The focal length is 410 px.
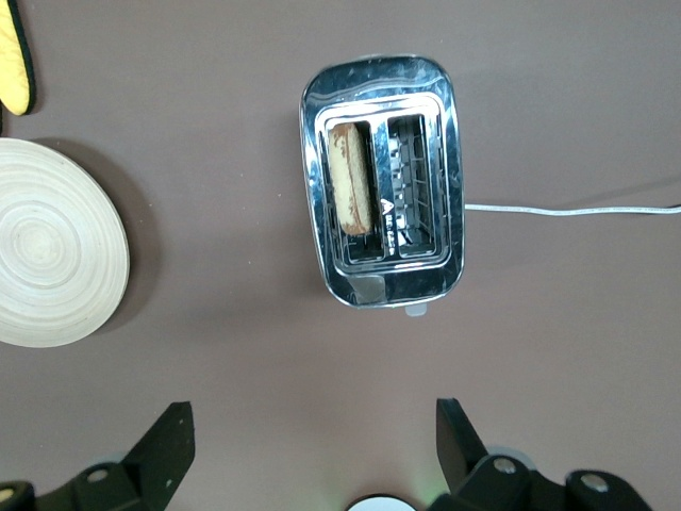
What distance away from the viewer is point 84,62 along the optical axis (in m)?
0.56

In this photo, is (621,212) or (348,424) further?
(348,424)

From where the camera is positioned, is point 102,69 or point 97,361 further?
point 97,361

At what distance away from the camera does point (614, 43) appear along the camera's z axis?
1.756ft

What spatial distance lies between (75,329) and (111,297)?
89 millimetres

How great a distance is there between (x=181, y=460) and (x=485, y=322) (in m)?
0.56

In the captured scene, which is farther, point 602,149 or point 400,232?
point 602,149

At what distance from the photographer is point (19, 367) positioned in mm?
669

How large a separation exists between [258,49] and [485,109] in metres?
0.32

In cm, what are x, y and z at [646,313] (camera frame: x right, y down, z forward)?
(46.0, 8.5, 61.8)

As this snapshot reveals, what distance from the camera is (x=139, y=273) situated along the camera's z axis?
2.055ft

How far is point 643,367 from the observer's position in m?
0.64

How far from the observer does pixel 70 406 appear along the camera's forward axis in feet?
2.23

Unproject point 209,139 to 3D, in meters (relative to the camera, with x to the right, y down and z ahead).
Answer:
(-0.188, -0.165, 0.577)

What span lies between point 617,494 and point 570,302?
597mm

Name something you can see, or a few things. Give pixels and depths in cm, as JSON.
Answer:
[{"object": "toaster", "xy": [383, 181], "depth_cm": 40.8}, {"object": "bread", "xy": [352, 178], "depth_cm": 41.1}]

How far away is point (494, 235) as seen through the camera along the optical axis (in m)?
0.60

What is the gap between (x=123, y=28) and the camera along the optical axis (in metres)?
0.55
